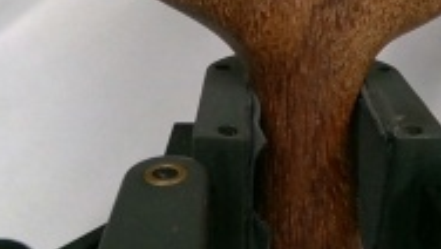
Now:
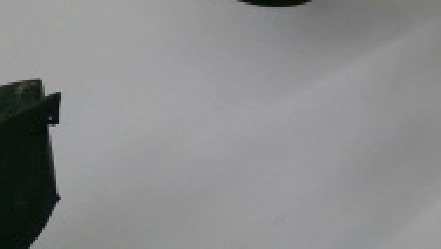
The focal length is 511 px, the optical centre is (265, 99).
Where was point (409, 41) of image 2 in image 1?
[40, 15]
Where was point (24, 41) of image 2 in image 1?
out of view
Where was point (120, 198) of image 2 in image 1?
out of view
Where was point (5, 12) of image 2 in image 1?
out of view
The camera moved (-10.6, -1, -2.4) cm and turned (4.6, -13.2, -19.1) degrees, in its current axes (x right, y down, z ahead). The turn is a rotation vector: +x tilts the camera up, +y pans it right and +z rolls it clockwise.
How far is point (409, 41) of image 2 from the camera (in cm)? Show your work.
Same point in image 1: (40, 15)
Lens distortion: small
Without the rotation = (40, 15) rotated by (-4.6, 13.2, 19.1) degrees = (199, 15)
Shift in x = 199 - 409 = -210 px
Pixels from centre = 199 - 265 = -66 px
Depth = (focal length * move right - pixels from centre * move ahead) / shift = (511 * (-10.6) - (-66) * (-2.4)) / (-210) = (-5416.6 - 158.4) / (-210) = -5575 / (-210) = 26.5 cm
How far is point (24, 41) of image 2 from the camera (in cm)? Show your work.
Same point in image 1: out of view, so can't triangulate
Estimated depth: about 21.6 cm
